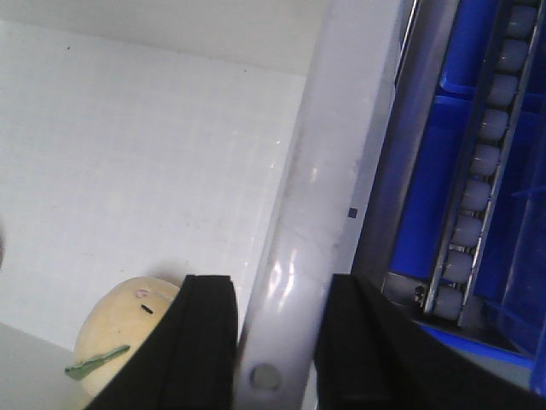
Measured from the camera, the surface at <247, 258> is 319 millimetres away.
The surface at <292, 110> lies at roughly 318 millimetres from the camera.
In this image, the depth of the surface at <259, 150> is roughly 324 millimetres.
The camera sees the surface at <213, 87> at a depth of 334 millimetres.
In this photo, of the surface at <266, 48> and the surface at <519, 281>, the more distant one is the surface at <519, 281>.
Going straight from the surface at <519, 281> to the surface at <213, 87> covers 303 millimetres.
